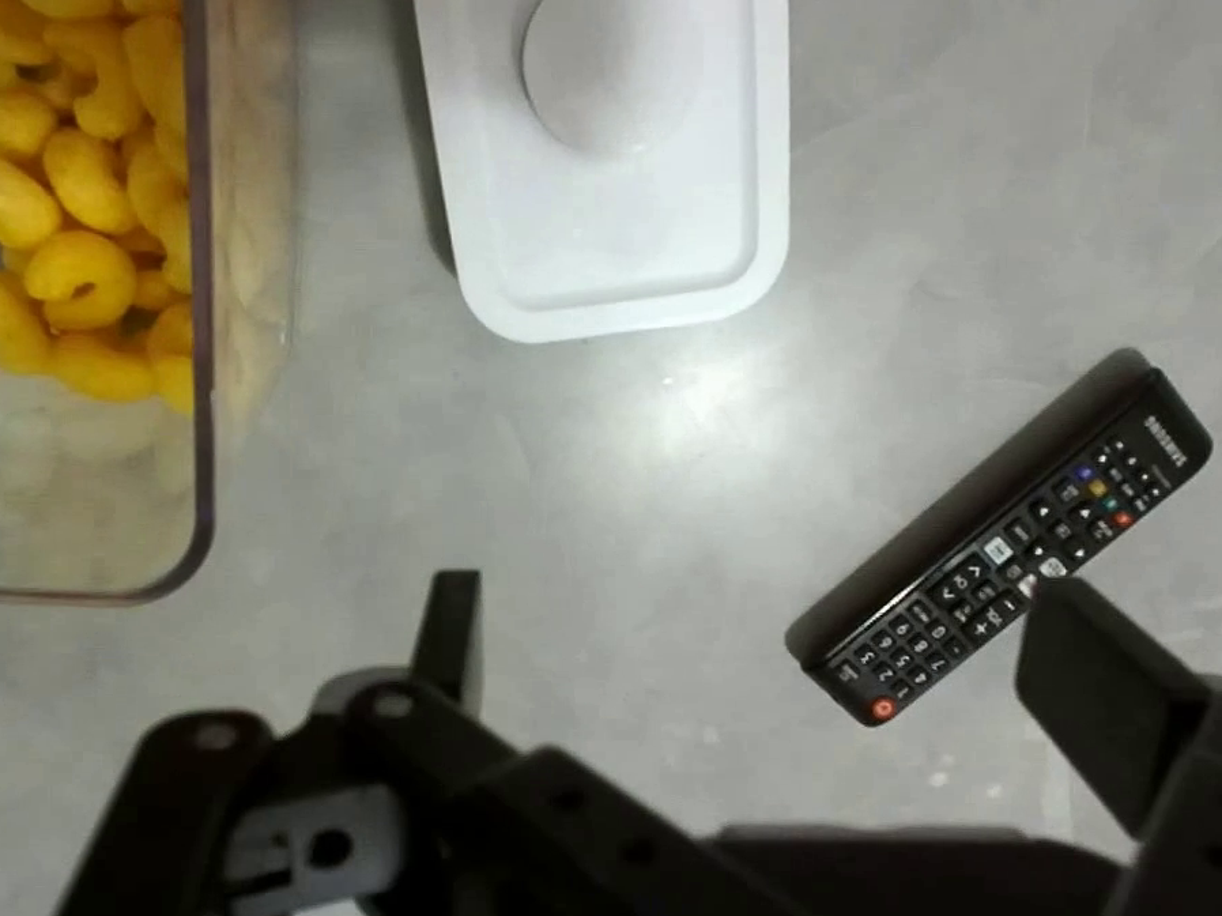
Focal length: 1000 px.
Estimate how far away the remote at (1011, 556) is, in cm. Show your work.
Actual span ~ 16.8 cm
Edge pixels: (840, 703), (1187, 407)
Span in pixels = sqrt((1187 - 840)**2 + (703 - 407)**2) = 456 px
Distance = focal length * actual span / span in pixels = 1000 * 16.8 / 456 = 36.8 cm
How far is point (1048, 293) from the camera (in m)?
0.36
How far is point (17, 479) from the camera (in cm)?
34.9
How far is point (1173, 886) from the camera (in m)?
0.08
